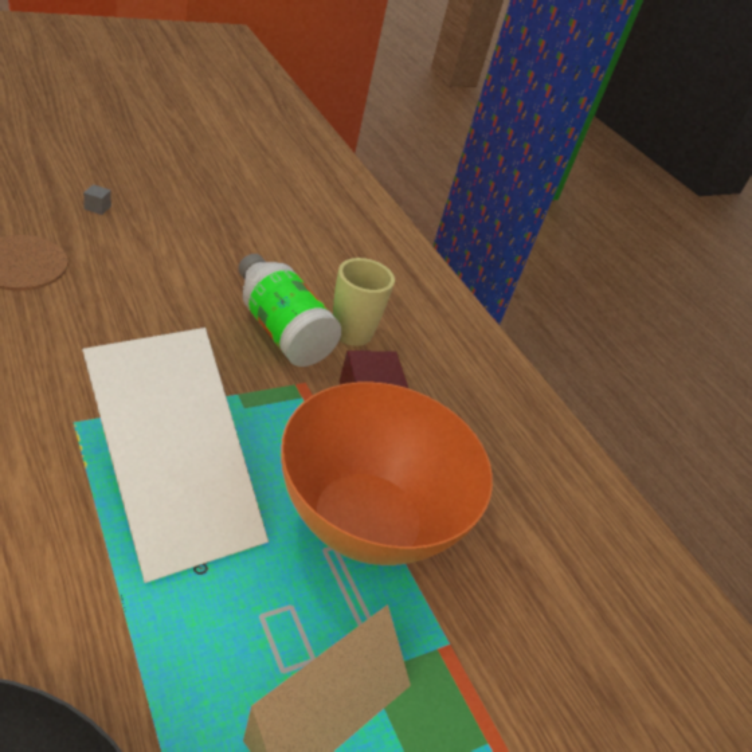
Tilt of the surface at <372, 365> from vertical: 90 degrees
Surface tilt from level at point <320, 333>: 90 degrees
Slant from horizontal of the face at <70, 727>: 66 degrees
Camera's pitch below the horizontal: 41 degrees
